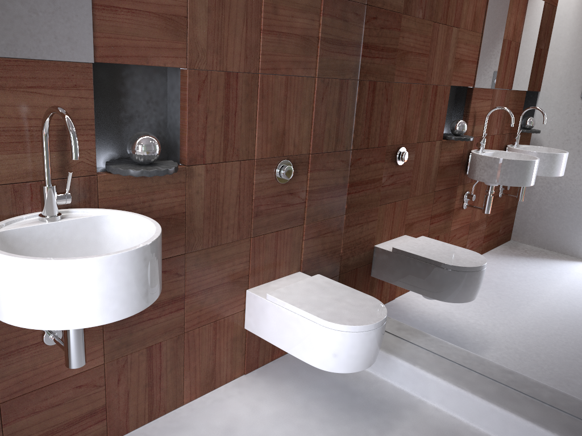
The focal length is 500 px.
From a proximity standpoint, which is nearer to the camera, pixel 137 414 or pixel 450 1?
pixel 137 414

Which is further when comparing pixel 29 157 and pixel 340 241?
pixel 340 241

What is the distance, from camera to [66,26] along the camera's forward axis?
1323 mm

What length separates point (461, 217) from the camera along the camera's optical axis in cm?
205

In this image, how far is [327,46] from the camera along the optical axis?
2067mm

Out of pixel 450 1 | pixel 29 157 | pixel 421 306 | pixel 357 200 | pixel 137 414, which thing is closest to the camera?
pixel 29 157

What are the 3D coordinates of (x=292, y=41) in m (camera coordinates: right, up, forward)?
(0.01, 0.68, 1.93)

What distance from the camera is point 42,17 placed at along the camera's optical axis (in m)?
1.28

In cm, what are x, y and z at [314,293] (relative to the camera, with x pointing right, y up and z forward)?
(9, -30, 203)

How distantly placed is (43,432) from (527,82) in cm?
199

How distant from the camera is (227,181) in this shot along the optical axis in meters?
1.87

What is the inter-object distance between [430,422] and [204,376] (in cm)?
91

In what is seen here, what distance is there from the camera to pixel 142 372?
5.86 ft

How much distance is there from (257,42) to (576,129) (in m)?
1.14

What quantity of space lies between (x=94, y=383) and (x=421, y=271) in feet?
4.51

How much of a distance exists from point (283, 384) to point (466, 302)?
2.77 feet

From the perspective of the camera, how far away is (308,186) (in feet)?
7.21

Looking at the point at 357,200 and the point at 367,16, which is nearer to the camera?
the point at 367,16

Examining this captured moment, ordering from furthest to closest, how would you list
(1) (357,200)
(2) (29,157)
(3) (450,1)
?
(1) (357,200) > (3) (450,1) > (2) (29,157)

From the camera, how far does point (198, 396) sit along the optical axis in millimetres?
2027

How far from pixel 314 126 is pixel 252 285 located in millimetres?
718

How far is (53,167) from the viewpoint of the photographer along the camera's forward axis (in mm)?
1390

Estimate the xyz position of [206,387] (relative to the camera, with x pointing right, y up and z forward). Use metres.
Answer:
(-0.34, -0.69, 2.05)
